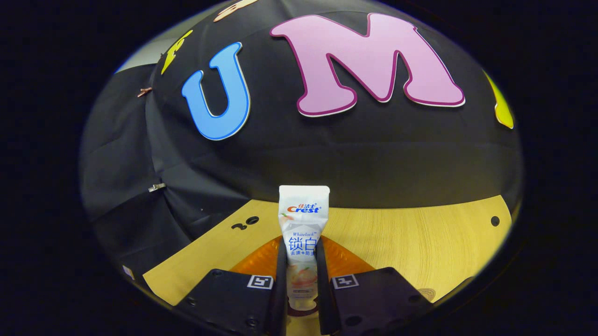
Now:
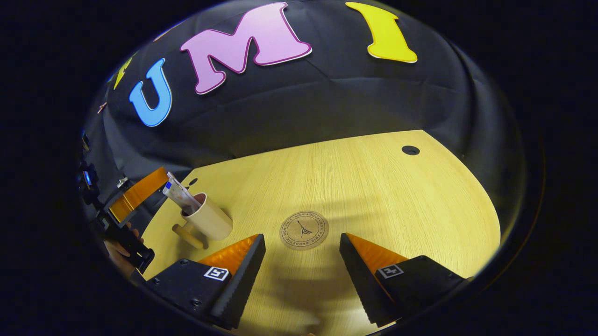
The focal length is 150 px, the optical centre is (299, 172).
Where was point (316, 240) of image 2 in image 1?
out of view
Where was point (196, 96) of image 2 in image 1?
[297, 117]
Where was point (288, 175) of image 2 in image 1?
[403, 249]
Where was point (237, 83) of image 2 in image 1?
[370, 117]
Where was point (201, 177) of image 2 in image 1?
[263, 216]
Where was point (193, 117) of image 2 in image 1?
[280, 144]
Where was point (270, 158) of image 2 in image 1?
[372, 219]
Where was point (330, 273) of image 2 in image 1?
out of view
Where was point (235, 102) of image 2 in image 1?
[359, 142]
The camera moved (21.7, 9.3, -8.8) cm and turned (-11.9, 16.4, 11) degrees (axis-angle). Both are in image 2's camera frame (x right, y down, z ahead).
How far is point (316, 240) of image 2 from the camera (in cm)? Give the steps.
Match in image 1: out of view, so can't triangulate
Estimated depth ≈ 23.0 cm
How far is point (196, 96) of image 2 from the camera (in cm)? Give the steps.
Match in image 1: (297, 117)
Lens distortion: too large to triangulate
Estimated depth ≈ 34.4 cm
